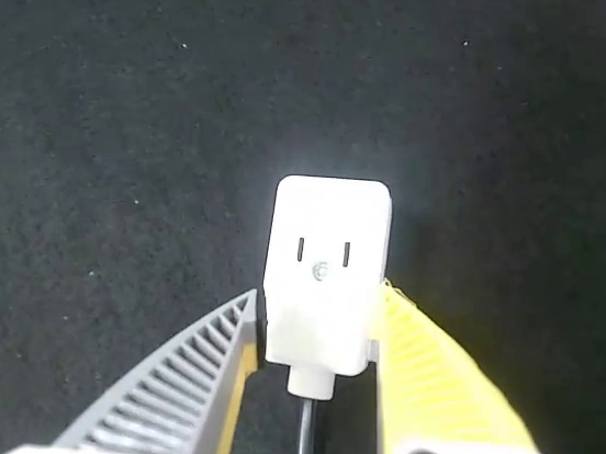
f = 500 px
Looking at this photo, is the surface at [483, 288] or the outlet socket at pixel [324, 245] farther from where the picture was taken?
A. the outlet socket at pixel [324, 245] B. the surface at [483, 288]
B.
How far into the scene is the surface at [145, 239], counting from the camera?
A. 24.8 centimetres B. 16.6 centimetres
B.
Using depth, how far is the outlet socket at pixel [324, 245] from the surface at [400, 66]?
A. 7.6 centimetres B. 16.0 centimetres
A.
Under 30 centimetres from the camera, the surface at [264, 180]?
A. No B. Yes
B.
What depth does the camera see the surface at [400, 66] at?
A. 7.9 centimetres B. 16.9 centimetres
B.
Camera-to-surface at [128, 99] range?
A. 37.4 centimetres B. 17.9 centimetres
B.
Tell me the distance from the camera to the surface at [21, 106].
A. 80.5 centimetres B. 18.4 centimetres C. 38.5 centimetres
B.
